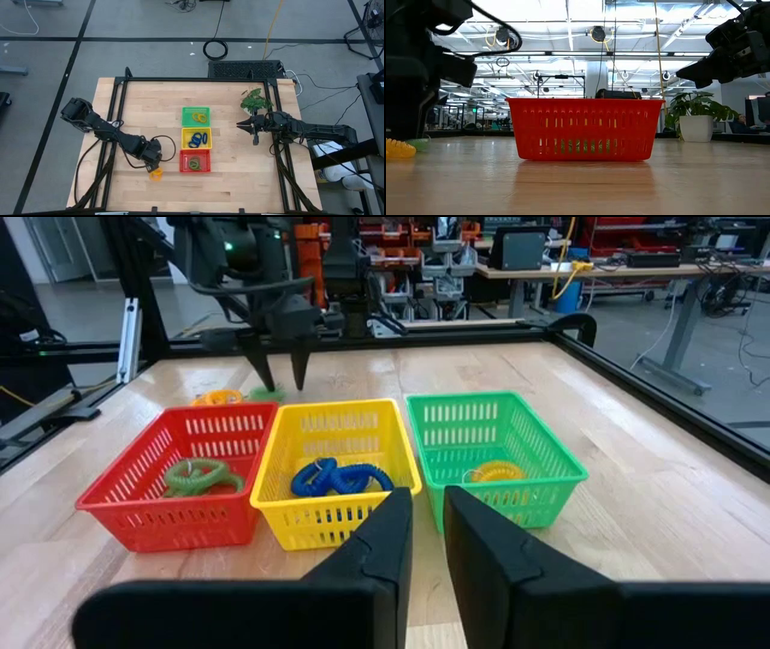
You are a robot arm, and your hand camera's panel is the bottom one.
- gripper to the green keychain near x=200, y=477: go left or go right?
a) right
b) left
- b) left
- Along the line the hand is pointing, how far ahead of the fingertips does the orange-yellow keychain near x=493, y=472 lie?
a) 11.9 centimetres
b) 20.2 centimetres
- b) 20.2 centimetres
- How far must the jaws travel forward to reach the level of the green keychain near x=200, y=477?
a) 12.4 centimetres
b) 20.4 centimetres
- b) 20.4 centimetres
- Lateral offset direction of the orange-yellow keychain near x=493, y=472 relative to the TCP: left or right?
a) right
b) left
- a) right
